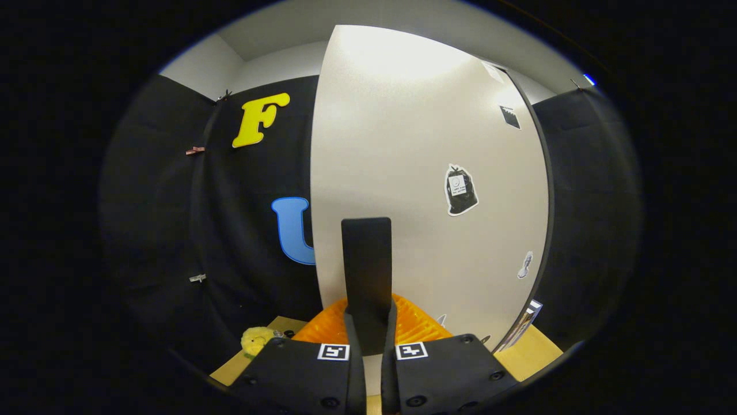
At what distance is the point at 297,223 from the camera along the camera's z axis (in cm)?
60.0

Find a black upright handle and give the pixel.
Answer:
[367, 271]

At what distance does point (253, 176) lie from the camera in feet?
2.021

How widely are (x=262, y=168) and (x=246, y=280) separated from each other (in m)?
0.517

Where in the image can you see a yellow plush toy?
[256,340]

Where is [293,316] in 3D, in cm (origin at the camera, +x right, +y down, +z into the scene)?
(-32.7, 47.7, 62.3)

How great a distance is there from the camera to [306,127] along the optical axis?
0.629 metres

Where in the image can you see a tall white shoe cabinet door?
(426,172)

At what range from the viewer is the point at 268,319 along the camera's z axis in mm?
586

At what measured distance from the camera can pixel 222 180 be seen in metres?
0.589

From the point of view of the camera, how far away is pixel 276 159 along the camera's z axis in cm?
62.3

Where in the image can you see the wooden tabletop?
(536, 346)

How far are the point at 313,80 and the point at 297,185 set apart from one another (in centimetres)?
59.1

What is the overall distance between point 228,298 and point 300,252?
45.4 centimetres

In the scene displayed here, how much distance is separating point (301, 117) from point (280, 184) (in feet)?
1.070

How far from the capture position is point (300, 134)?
627mm

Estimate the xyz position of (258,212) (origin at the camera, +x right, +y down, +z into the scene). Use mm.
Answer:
(-432, -12, 617)

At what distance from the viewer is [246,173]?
24.12 inches
